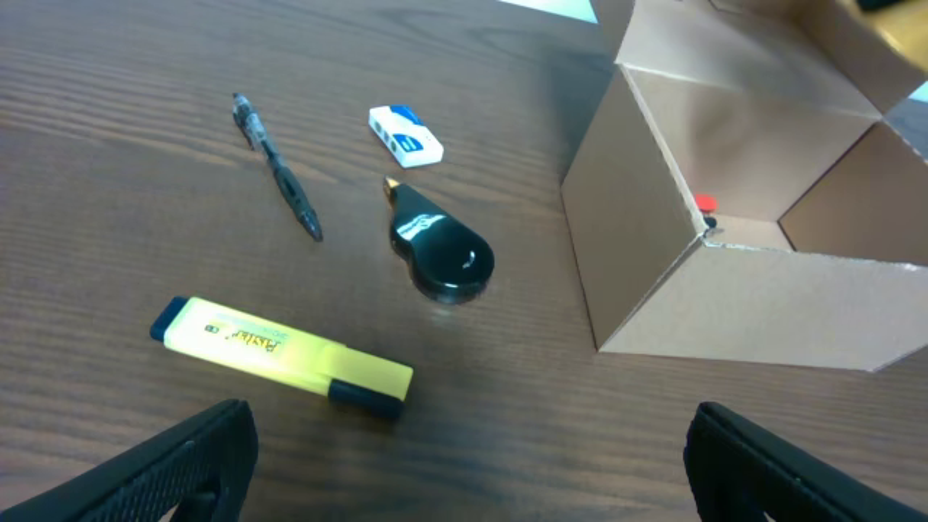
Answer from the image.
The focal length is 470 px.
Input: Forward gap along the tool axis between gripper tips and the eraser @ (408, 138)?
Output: 25.1 centimetres.
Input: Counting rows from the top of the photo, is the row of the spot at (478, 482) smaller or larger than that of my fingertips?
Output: Larger.
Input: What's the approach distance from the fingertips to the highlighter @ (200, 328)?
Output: 10.1 centimetres.
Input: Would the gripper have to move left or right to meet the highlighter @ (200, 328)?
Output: Left.
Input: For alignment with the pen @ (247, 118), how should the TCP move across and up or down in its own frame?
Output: Left 14.5 centimetres, up 2.2 centimetres.
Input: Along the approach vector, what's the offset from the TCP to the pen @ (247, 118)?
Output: 24.6 centimetres.
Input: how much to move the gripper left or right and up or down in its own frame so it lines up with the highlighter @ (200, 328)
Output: Left 11.7 centimetres, down 4.5 centimetres.
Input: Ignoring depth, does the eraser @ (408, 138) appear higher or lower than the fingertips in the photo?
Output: Higher.
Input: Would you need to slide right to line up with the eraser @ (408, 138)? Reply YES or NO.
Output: NO.
